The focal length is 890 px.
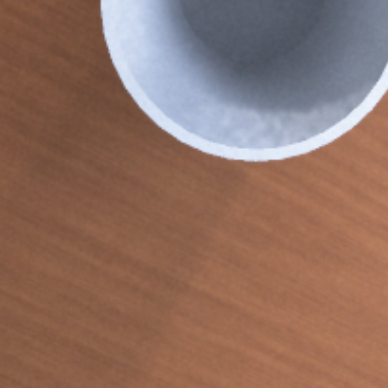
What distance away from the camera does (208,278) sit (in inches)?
12.40

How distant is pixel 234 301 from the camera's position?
31.7cm

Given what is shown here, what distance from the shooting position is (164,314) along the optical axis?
32.0 centimetres

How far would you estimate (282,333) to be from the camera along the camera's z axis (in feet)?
1.049

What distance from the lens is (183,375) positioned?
0.326 m

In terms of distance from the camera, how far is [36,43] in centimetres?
29.5

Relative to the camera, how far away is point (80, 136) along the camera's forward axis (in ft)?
0.992
